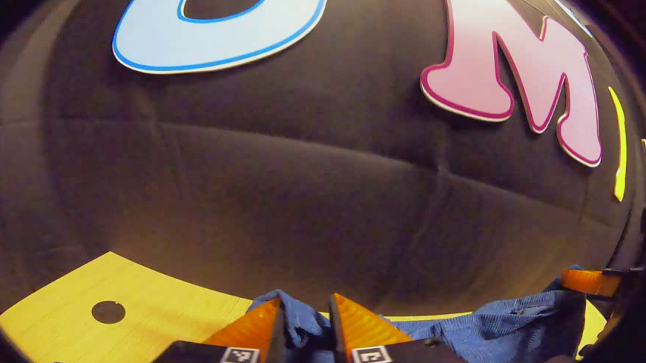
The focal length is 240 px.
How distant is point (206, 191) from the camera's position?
0.230 meters

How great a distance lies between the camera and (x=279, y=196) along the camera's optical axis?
0.754 feet

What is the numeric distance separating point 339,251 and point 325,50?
23.3cm

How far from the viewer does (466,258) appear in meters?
0.251

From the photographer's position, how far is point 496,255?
244 millimetres

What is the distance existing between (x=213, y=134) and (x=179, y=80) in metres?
0.083

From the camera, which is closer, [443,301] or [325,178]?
[325,178]

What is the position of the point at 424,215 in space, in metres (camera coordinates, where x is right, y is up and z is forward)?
(0.107, -0.038, 0.231)

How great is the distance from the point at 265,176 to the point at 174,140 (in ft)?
0.369

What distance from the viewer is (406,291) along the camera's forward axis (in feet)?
0.865

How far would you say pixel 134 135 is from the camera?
21.3cm

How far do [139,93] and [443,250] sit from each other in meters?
0.419

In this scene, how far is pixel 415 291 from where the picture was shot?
0.265m

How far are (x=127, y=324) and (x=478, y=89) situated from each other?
1.682 feet

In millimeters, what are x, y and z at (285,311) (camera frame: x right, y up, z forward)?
(-20, -83, 113)

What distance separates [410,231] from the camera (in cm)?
23.6

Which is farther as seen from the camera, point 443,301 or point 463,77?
point 443,301

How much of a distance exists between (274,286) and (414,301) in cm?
19.4

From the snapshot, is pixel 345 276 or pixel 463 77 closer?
pixel 463 77

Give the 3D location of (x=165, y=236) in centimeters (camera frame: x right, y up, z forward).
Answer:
(-20.6, -8.0, 25.4)

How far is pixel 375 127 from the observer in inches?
8.22
